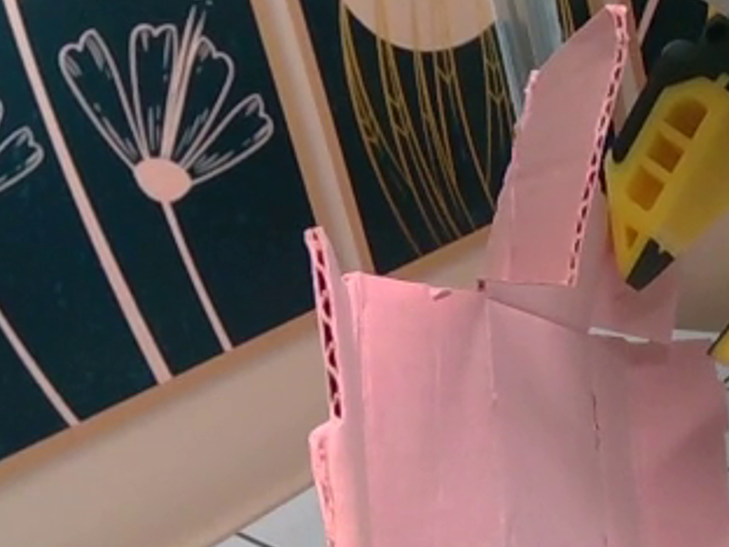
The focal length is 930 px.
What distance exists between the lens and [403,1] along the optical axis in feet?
2.597

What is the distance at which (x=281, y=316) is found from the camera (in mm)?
715

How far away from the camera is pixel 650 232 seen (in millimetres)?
262

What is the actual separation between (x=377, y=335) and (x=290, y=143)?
0.616 meters

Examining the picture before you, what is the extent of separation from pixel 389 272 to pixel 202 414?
20.6 cm

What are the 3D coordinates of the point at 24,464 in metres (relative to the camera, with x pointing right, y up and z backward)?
(-0.221, -0.124, -0.592)

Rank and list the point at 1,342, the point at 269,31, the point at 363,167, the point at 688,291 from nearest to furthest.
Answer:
the point at 1,342, the point at 269,31, the point at 363,167, the point at 688,291

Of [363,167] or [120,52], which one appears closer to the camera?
[120,52]

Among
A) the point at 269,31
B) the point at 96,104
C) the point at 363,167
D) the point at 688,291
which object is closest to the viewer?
the point at 96,104

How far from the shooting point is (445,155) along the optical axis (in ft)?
2.702

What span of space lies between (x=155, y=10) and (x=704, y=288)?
20.48 inches

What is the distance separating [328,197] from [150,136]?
157 mm

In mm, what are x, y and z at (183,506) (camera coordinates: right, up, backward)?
(-131, -169, -661)

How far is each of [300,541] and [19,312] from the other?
237mm

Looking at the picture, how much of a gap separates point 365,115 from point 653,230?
52.4cm

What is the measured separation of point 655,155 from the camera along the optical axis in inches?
10.45

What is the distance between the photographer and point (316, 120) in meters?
0.737

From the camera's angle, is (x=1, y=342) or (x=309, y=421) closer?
(x=1, y=342)

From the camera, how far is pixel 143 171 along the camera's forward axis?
0.646 meters

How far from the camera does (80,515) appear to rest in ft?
2.016

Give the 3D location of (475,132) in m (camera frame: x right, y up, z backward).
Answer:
(0.100, 0.127, -0.846)

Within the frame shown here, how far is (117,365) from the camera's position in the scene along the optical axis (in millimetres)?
633

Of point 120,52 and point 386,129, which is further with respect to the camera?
point 386,129
